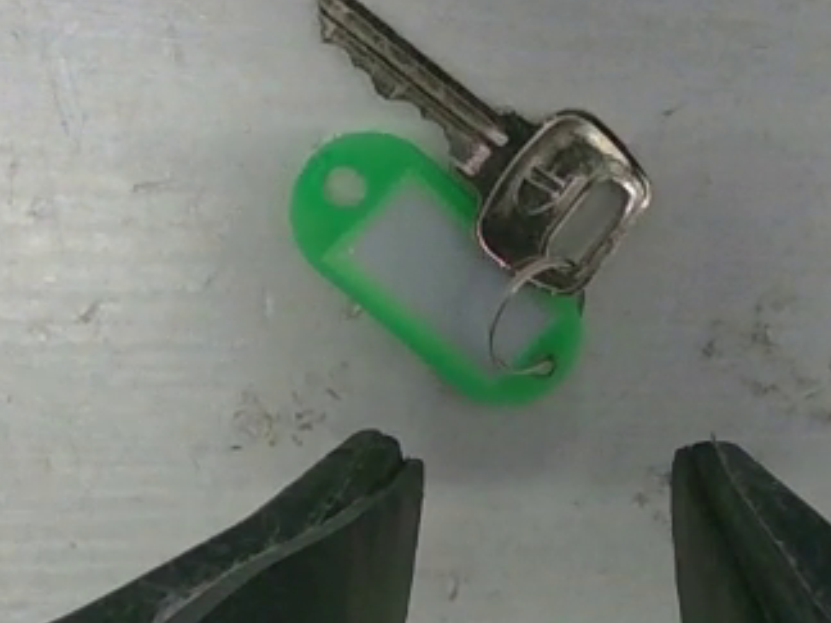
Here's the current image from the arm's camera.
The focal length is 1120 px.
what is distance of the green tag seen at x=383, y=208 to the camera
In inches, please.
6.2

What's the minimum gripper opening that fits around the green tag seen at x=383, y=208, in inches?
0.8

wondering how long the green tag seen at x=383, y=208 is
In inches, please.
2.0

